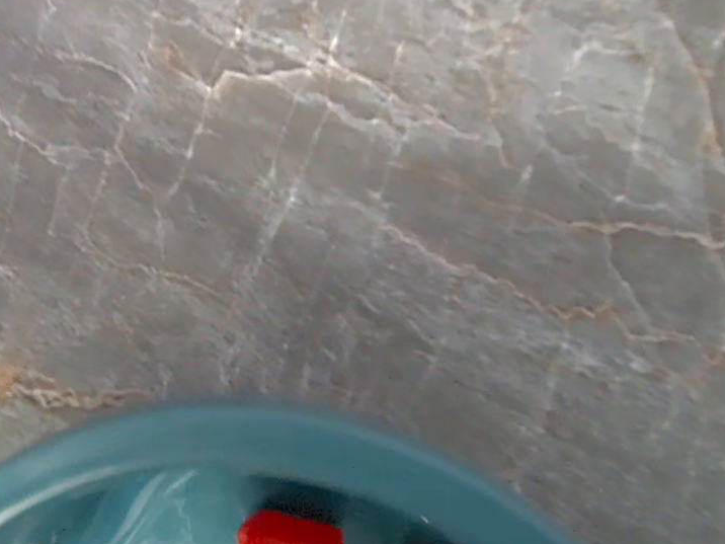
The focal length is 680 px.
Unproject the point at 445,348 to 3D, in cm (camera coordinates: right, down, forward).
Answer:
(1.4, 1.3, 13.1)

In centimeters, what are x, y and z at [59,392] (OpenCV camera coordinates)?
(-6.0, 2.2, 12.5)

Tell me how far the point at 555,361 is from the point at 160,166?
0.261ft

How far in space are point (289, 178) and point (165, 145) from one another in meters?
0.025

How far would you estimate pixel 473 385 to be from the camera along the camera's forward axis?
131 millimetres

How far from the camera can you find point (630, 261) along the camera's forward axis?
0.133 metres

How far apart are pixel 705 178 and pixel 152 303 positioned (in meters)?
0.101

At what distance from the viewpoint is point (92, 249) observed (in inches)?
4.95

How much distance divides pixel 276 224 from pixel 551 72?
0.180 feet

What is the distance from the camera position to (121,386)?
0.126 m

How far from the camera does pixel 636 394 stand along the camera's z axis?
133 millimetres

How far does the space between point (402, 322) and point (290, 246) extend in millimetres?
24

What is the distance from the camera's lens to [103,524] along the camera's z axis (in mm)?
128

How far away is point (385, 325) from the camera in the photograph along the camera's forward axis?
0.130 m

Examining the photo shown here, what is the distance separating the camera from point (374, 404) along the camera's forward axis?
130 mm

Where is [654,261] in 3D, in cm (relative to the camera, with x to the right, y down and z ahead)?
(4.9, -0.2, 13.3)

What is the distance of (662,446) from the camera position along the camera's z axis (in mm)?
134
